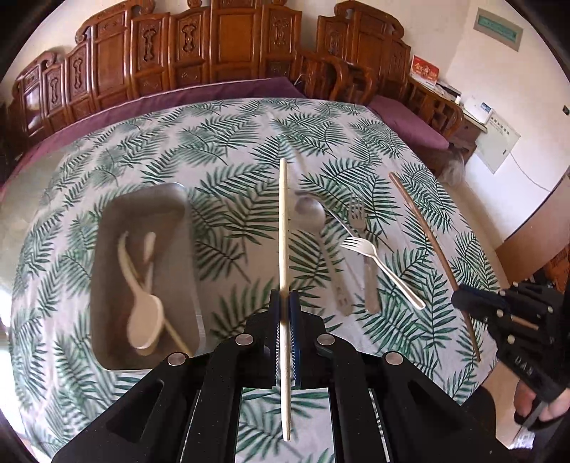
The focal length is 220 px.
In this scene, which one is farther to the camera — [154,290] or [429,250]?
[429,250]

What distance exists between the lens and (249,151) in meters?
0.37

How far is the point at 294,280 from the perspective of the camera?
25.1 cm

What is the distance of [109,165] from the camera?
0.32m

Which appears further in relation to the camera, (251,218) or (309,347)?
(251,218)

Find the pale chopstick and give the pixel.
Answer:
(284, 228)

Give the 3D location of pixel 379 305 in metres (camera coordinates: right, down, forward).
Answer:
(0.117, 0.078, 0.246)

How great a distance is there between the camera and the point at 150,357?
6.87 inches

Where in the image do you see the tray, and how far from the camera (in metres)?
(107,228), 0.209 metres

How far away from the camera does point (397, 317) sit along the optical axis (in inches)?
9.41

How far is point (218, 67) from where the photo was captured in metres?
0.84

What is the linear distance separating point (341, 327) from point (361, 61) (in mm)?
1429

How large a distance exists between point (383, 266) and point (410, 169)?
29.7 centimetres

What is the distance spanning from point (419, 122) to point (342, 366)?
1331 millimetres

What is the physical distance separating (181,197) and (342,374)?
264 millimetres

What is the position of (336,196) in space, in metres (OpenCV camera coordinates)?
(0.082, -0.072, 0.336)

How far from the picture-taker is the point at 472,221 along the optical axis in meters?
1.17

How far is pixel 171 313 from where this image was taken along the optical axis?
0.21 m

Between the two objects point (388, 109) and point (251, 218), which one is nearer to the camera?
point (251, 218)
